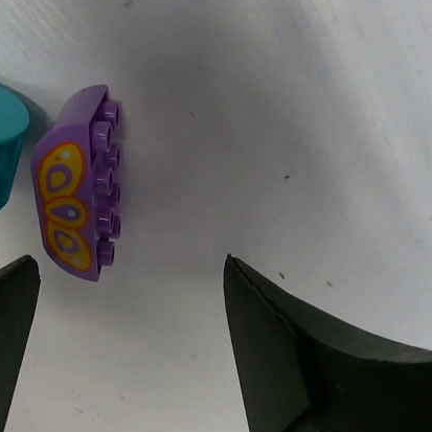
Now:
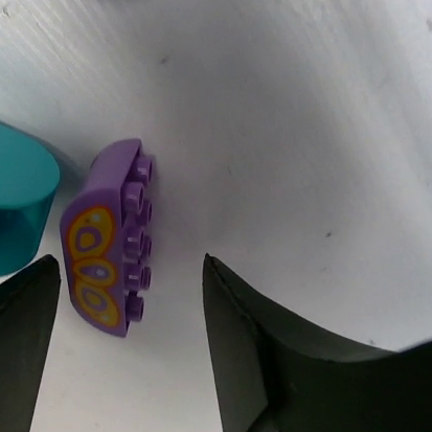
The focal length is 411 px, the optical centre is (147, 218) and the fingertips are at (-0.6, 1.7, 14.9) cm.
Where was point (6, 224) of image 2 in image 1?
out of view
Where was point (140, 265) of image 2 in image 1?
[110, 207]
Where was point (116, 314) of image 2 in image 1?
[88, 257]
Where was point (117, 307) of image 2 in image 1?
[89, 249]
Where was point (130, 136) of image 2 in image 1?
[97, 83]
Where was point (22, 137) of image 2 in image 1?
out of view
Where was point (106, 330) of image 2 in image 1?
[78, 274]
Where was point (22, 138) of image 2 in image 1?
out of view
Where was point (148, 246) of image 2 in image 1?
[117, 193]
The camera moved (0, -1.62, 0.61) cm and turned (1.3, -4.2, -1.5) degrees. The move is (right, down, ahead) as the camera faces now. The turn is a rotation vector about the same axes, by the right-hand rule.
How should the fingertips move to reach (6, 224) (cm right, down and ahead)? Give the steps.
Same point in image 1: out of view, so can't triangulate
Depth ≈ 13.4 cm
Right of the camera = (x - centre x) · depth / focal length = (6 - 147) · 13.4 / 411 = -4.6 cm
Down from the camera = (y - centre y) · depth / focal length = (224 - 218) · 13.4 / 411 = 0.2 cm
Offset = (right, down, depth) - fingertips = (-4.6, 0.2, 13.4) - (-0.6, 1.7, 14.9) = (-4.0, -1.5, -1.5) cm
Is that point where the fingertips would close? no
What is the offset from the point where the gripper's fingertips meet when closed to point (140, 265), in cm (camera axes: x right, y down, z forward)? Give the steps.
Same point in image 1: (110, 207)
Lens distortion: small
With the camera's turn undone = (110, 207) rotated by (-1.3, 4.2, 1.5) degrees = (140, 216)
Shift in y = 216 - 265 = -49 px
Pixels from centre = 216 - 218 = -2 px
Depth = (focal length · move down - pixels from centre · move ahead) / shift = (411 · (-1.62) - (-2) · 0.61) / (-49) = (-665.82 - (-1.22)) / (-49) = -664.6 / (-49) = 13.6 cm
Right of the camera = (x - centre x) · depth / focal length = (140 - 147) · 13.6 / 411 = -0.2 cm
Down from the camera = (y - centre y) · depth / focal length = (265 - 218) · 13.6 / 411 = 1.6 cm
Offset = (right, down, depth) - fingertips = (-0.2, 1.6, 13.6) - (-0.6, 1.7, 14.9) = (0.4, -0.1, -1.3) cm
Is that point where the fingertips would close? maybe
